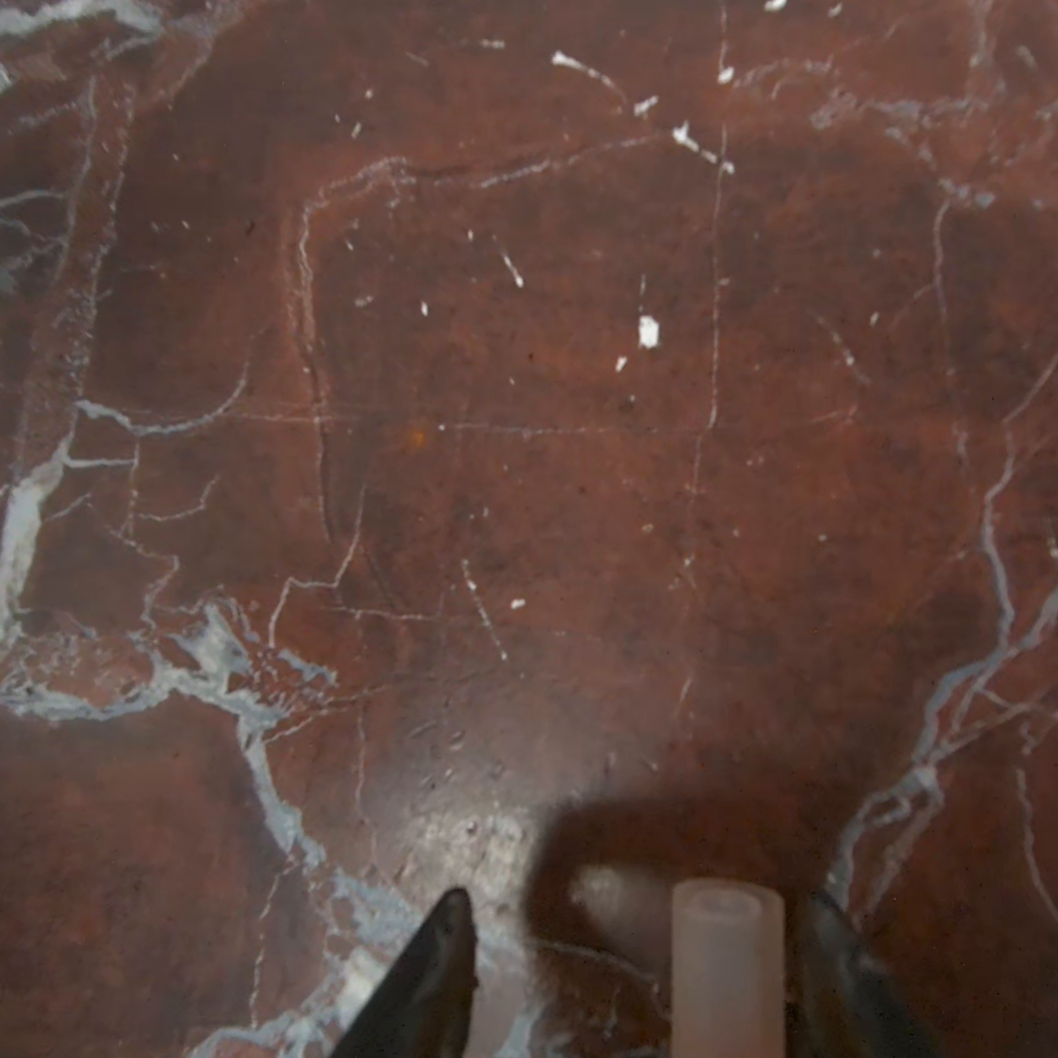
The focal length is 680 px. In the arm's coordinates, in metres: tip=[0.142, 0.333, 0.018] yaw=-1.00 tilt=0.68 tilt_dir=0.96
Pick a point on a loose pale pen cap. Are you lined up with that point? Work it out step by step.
Loose pale pen cap: pixel (728, 1002)
Going straight down, the gripper lands at: (635, 897)
Gap right in the image: about 0.015 m
Gap up in the image: about -0.008 m
Image right, in the arm's axes = (cos(yaw), sin(yaw)) = (cos(-1.00), sin(-1.00)) = (0.540, -0.841)
Image up, in the arm's axes = (-sin(yaw), cos(yaw)) = (0.841, 0.540)
Move = gap right * image right + gap up * image up = 0.015 * (0.540, -0.841) + (-0.008) * (0.841, 0.540) = (0.001, -0.017) m
Target = tip + move = (0.142, 0.333) + (0.001, -0.017) = (0.143, 0.316) m
Distance to move = sqrt(0.001^2 + (-0.017)^2) = 0.017 m
Lined up (within 0.02 m)? 0.017 < 0.02, so yes
